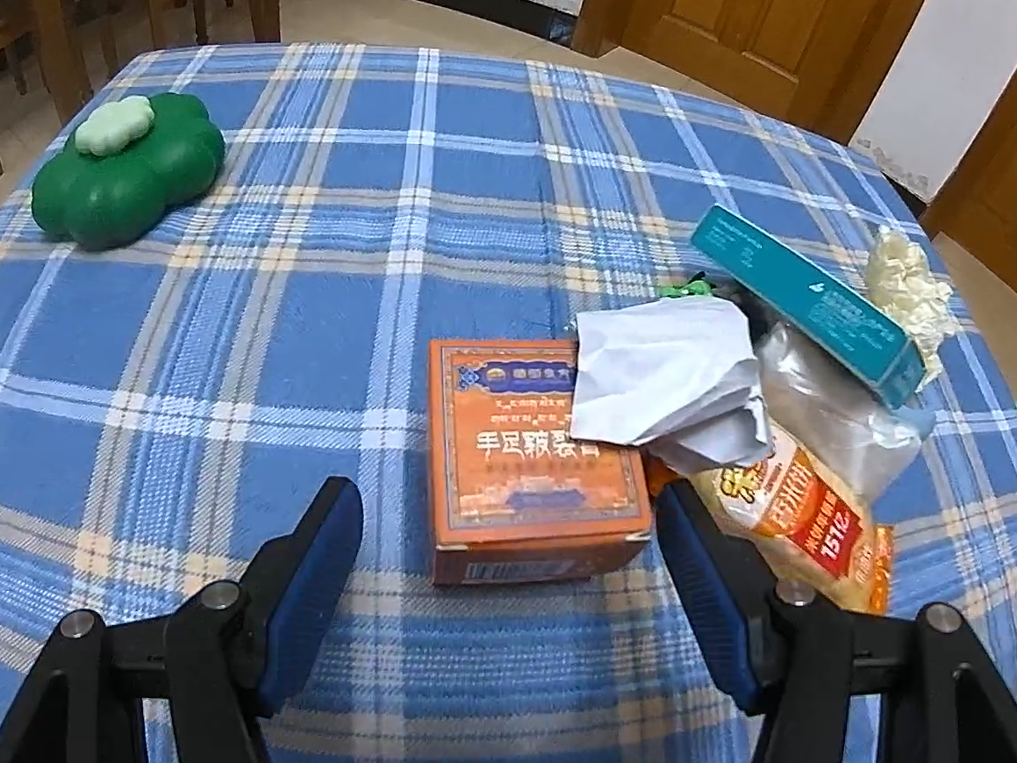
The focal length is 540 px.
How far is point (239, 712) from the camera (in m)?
0.050
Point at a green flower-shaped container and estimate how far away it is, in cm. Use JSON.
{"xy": [90, 199], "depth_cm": 15.6}
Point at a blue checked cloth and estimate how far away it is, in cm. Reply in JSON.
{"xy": [100, 429], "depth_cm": 13.2}
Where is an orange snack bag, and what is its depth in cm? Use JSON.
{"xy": [807, 524], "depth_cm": 13.1}
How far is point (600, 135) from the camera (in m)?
0.271
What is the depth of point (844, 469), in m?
0.149
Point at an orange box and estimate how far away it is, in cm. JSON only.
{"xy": [524, 504], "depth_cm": 10.1}
